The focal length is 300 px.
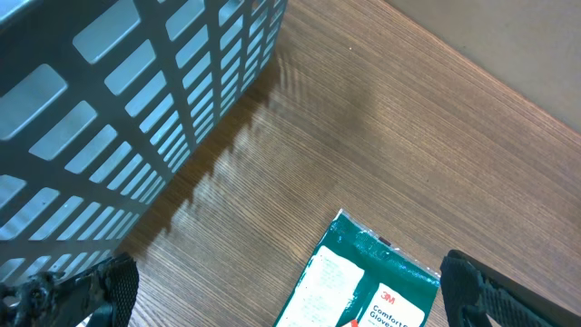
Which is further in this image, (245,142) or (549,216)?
(549,216)

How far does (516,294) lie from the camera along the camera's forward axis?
6.7 cm

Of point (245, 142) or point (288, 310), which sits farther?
point (245, 142)

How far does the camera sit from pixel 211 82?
0.22 metres

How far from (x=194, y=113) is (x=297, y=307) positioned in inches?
8.11

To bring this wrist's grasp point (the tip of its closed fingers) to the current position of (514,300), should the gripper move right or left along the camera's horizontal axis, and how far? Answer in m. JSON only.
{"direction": "right", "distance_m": 0.052}

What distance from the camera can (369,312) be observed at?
29.4 centimetres

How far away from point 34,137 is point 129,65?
0.04 m

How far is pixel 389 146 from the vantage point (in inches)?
14.61

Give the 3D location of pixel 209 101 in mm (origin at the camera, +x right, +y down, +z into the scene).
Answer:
(-67, -51, 239)

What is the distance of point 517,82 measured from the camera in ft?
1.37

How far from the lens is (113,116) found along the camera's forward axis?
0.14 metres

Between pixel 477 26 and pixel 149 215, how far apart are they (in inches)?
18.78

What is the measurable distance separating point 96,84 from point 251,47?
0.16 metres

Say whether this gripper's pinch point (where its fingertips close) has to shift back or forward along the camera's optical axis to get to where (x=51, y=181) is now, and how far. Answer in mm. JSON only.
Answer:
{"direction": "forward", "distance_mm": 29}

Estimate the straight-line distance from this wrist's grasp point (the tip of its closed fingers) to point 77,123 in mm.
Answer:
102

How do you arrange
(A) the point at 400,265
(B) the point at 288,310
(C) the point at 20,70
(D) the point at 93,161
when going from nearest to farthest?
(C) the point at 20,70, (D) the point at 93,161, (B) the point at 288,310, (A) the point at 400,265

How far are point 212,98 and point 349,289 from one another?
22.7 centimetres

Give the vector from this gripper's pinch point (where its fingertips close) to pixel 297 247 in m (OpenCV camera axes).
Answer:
(0.007, 0.056, 0.224)

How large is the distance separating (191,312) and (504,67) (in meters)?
0.51

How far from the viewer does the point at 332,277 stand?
301 millimetres

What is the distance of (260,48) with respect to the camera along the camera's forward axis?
10.96 inches

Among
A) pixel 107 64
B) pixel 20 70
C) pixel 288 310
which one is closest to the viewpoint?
pixel 20 70

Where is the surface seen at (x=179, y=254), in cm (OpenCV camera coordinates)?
(-11.6, 9.3, 30.1)

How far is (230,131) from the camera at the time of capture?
350mm

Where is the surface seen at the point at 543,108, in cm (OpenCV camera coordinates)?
(36.5, -8.1, 42.3)

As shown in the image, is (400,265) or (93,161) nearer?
(93,161)
